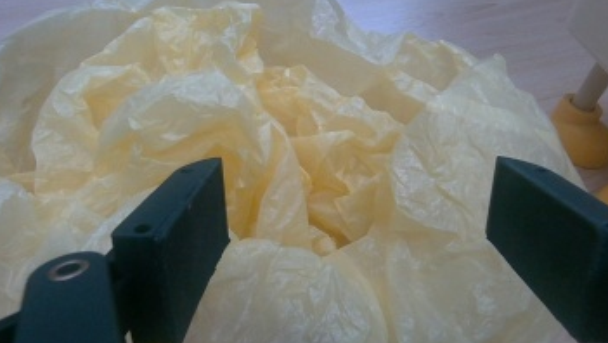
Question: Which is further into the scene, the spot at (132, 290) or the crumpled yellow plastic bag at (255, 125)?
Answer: The crumpled yellow plastic bag at (255, 125).

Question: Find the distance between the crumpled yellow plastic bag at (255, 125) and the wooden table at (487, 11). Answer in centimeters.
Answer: 34.6 centimeters

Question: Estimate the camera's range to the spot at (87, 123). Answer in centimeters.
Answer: About 16.7 centimeters from the camera.

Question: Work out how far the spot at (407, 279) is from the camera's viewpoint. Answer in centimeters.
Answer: 12.8 centimeters or so.

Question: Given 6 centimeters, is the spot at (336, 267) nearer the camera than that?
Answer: no

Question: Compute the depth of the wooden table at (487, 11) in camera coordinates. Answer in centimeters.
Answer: It's about 37.9 centimeters away.

